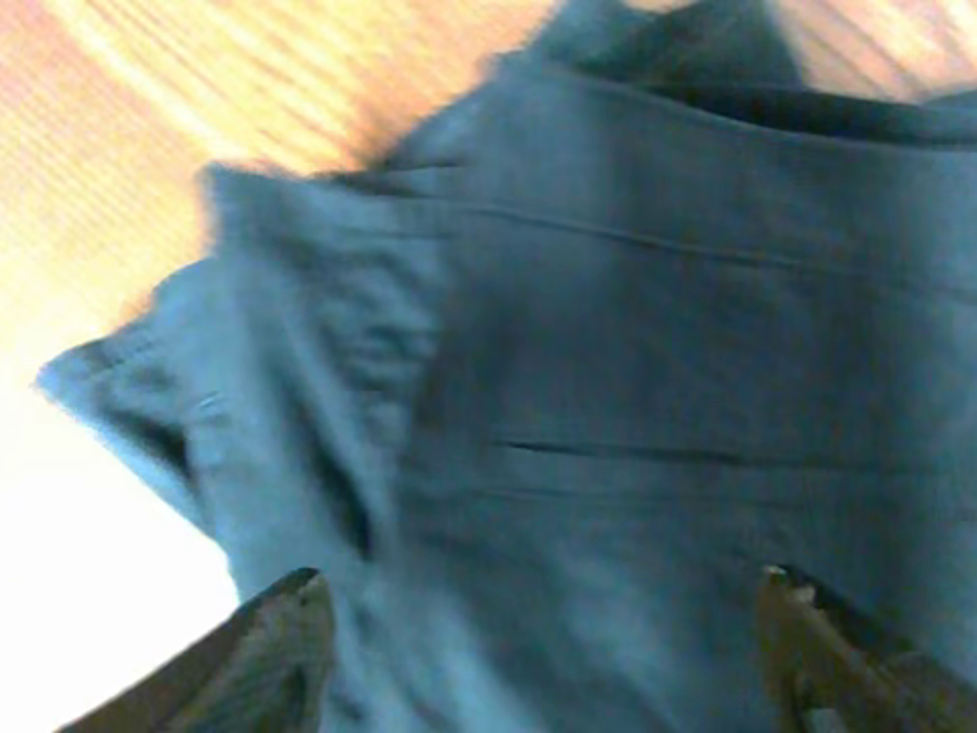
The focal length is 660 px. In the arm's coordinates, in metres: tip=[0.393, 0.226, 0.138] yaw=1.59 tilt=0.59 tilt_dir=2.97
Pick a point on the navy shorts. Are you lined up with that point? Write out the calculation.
Navy shorts: at (707, 367)
Spot straight below the gripper: (496, 520)
Offset right in the image ≈ 0.070 m
Offset up in the image ≈ 0.050 m
Image right, in the arm's axes = (cos(yaw), sin(yaw)) = (cos(1.59), sin(1.59)) = (-0.019, 1.000)
Image up, in the arm's axes = (-sin(yaw), cos(yaw)) = (-1.000, -0.019)
Move = offset right × image right + offset up × image up = 0.070 × (-0.019, 1.000) + 0.050 × (-1.000, -0.019) = (-0.051, 0.069) m
Goal = tip + move = (0.393, 0.226) + (-0.051, 0.069) = (0.342, 0.295) m
Distance to move = √((-0.051)² + 0.069²) = 0.086 m
Lined up (within 0.02 m)? 0.086 ≥ 0.02, so no
